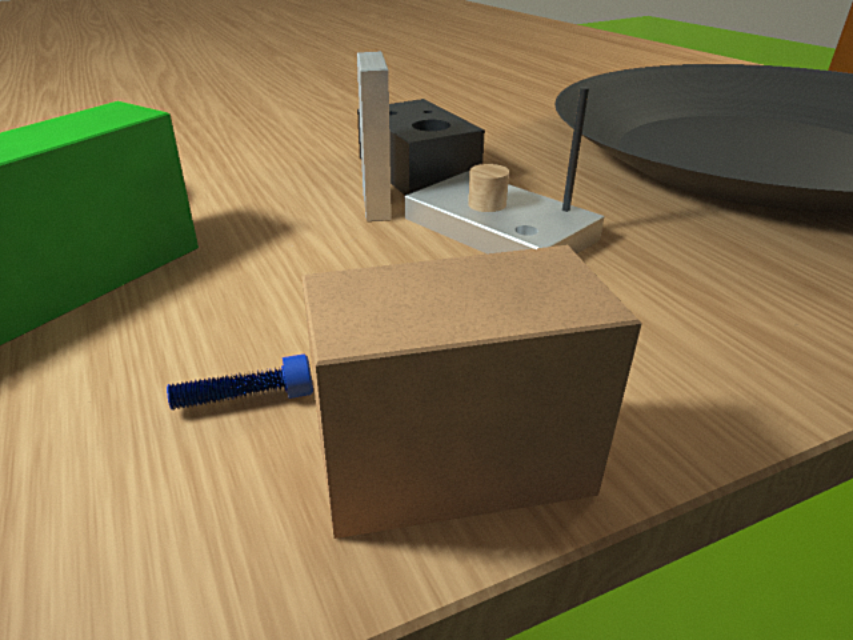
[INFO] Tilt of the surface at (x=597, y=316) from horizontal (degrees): 0
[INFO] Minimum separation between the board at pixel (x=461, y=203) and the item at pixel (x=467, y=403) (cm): 9.4
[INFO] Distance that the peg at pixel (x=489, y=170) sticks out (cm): 1.9
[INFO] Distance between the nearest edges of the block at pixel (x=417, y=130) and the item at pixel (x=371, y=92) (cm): 0.9
